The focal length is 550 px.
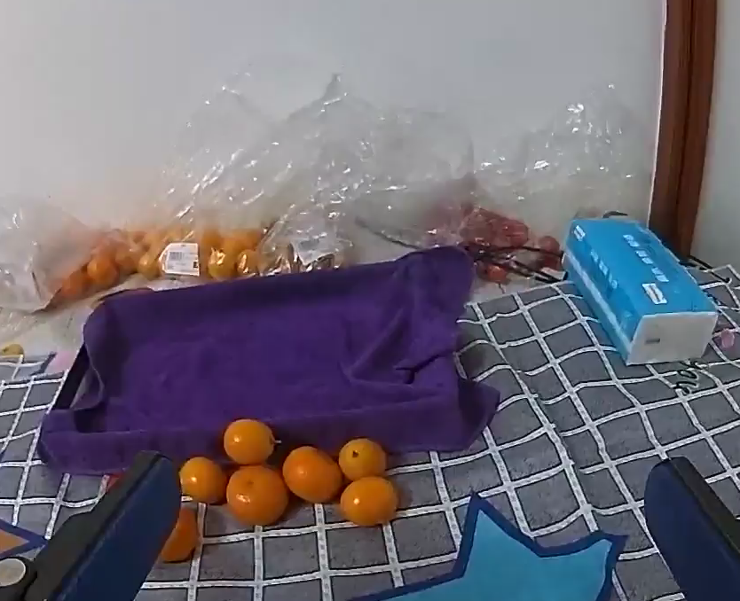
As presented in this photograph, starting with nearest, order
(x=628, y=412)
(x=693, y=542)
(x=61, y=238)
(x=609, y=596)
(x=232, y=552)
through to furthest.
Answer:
(x=693, y=542)
(x=609, y=596)
(x=232, y=552)
(x=628, y=412)
(x=61, y=238)

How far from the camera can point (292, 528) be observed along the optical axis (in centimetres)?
33.7

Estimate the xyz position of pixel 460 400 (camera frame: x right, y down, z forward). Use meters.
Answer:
(0.069, 0.077, 0.411)

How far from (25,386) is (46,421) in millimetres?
135

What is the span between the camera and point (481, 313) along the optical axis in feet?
1.68

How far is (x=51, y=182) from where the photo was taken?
656 millimetres

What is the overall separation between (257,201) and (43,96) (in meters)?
0.34

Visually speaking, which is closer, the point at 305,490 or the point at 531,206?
the point at 305,490

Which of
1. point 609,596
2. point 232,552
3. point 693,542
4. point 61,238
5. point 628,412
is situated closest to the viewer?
point 693,542

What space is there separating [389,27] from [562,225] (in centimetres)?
31.2

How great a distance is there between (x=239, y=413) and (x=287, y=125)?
34.8cm

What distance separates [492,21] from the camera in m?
0.59

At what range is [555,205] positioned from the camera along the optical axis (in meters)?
0.61

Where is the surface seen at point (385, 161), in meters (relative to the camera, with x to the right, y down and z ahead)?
(0.014, -0.138, 0.533)

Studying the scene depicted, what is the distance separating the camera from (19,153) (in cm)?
63.0

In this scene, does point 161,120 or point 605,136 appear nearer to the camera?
point 605,136

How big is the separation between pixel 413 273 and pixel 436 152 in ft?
0.41

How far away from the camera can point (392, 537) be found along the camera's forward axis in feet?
1.06

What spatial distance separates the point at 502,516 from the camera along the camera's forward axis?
32.5 centimetres

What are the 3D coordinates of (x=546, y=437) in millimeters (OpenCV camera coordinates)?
(123, 97, 363)

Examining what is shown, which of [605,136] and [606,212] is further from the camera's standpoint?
[606,212]

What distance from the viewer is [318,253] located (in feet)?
1.94

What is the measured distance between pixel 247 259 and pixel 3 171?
0.41 metres
